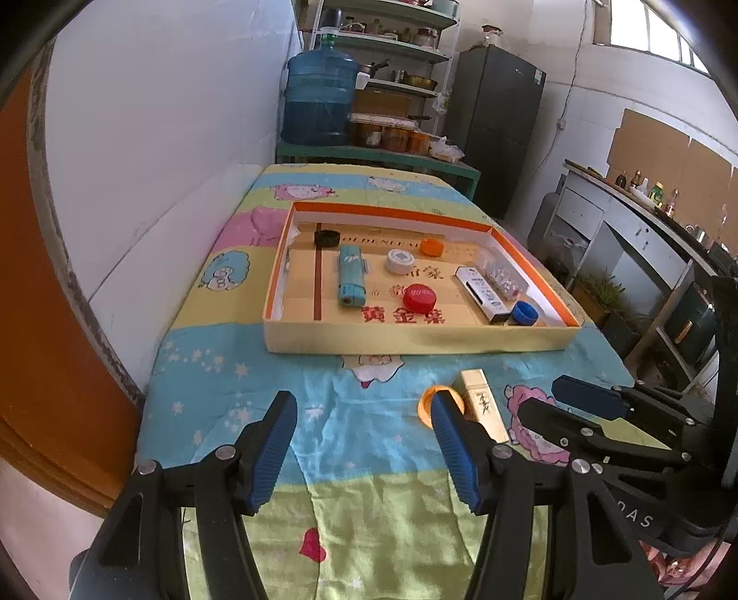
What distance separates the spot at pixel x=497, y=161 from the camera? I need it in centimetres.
176.7 cm.
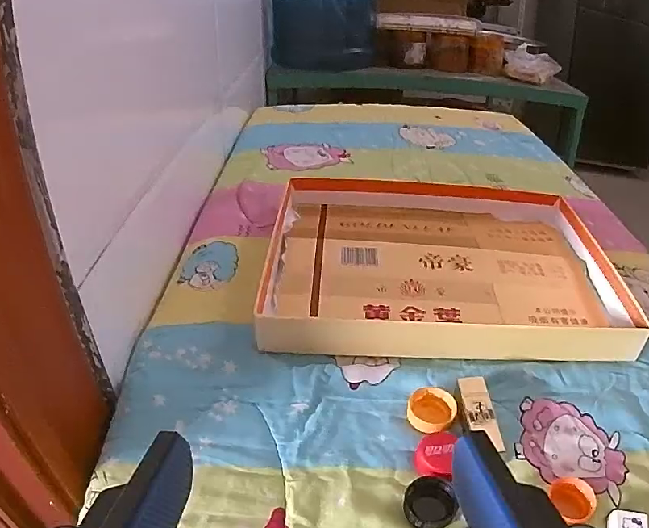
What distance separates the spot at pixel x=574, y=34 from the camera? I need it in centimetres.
177.6 cm.
